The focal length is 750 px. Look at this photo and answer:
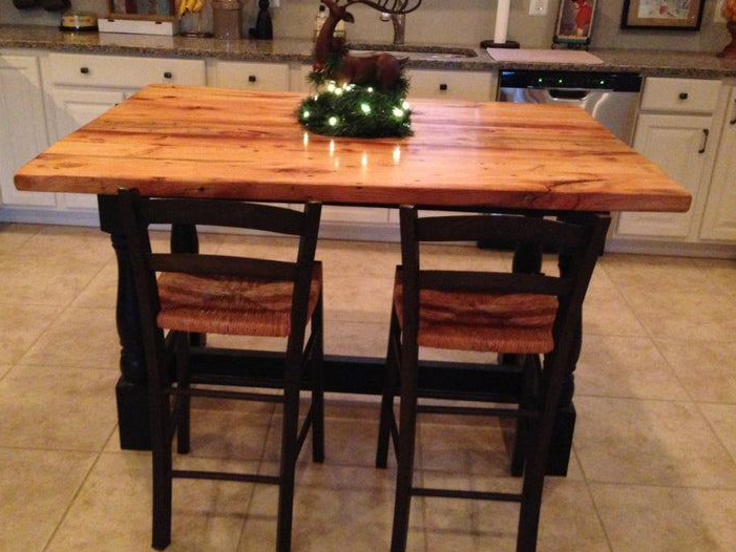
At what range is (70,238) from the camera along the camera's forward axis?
372 cm

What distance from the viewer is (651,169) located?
6.02 ft

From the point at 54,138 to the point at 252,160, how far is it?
227 cm

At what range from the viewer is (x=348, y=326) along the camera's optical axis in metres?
2.97

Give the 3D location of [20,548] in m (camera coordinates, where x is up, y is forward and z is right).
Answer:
(-0.66, 1.81, -0.84)

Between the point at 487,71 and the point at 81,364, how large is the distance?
217 centimetres

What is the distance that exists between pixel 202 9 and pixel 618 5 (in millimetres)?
2192

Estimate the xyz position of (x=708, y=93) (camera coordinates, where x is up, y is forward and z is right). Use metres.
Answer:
(0.83, 3.46, 1.55)

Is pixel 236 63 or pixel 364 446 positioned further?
pixel 236 63

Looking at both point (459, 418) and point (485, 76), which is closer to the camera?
point (459, 418)

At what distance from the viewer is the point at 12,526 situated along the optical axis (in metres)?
1.88

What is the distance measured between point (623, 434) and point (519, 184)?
3.60 feet

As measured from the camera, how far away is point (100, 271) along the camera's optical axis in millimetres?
3358

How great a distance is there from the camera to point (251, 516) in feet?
6.42

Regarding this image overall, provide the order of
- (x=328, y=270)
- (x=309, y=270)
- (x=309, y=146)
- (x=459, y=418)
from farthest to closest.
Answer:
(x=328, y=270) > (x=459, y=418) > (x=309, y=146) > (x=309, y=270)

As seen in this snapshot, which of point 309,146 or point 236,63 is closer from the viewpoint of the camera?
point 309,146

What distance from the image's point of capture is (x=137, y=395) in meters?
2.10

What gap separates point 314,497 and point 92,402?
0.85 meters

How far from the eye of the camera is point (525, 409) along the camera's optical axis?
6.44ft

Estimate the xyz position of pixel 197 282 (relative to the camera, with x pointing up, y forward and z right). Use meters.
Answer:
(-0.02, 1.83, -0.42)

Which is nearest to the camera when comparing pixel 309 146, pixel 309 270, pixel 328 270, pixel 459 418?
pixel 309 270

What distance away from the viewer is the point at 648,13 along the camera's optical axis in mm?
3930

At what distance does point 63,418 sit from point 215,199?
1.14 m
